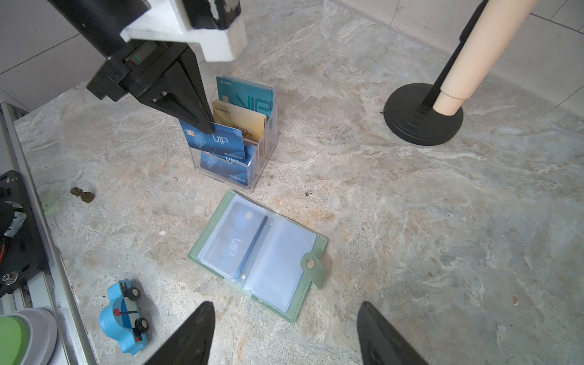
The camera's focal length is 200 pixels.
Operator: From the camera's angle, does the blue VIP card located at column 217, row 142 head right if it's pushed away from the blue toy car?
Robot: yes
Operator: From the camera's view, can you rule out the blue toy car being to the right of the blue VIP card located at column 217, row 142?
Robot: yes
